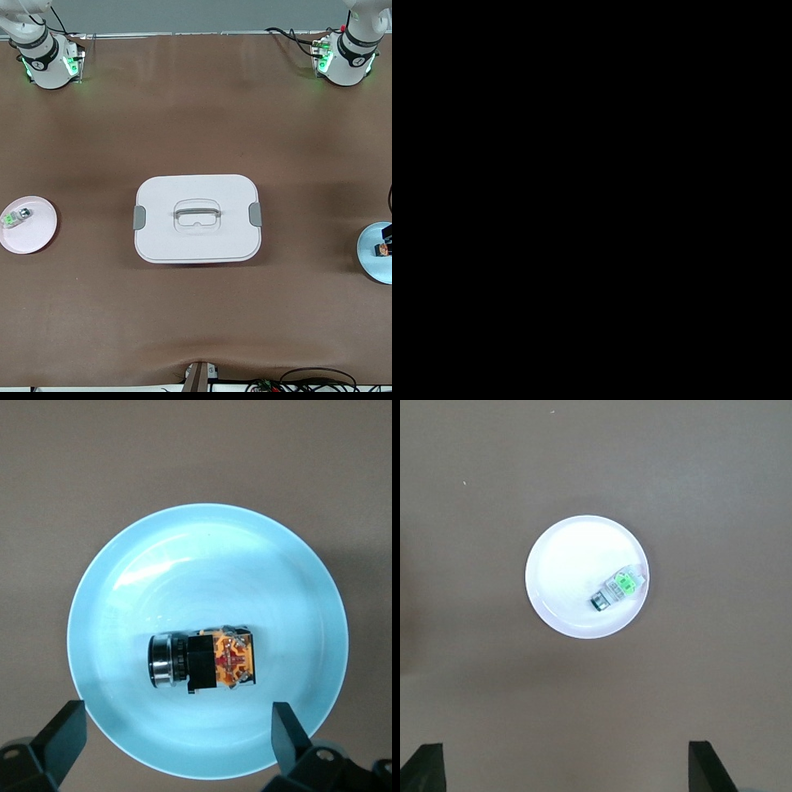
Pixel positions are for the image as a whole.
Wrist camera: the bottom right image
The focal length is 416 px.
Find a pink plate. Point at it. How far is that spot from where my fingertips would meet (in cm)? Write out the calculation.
Where the fingertips would meet: at (567, 749), depth ≈ 16.4 cm
Pink plate: at (559, 569), depth ≈ 62.3 cm
Forward = object depth - fingertip depth = 62.3 - 16.4 = 45.9 cm
Right of the fingertips ≈ -4.2 cm
Down from the fingertips ≈ -10.3 cm
Total distance = √(forward² + right² + down²) = √(45.9² + (-4.2)² + (-10.3)²) = 47.2 cm
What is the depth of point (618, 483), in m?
0.611
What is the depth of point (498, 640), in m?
0.650
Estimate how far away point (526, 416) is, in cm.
60.0
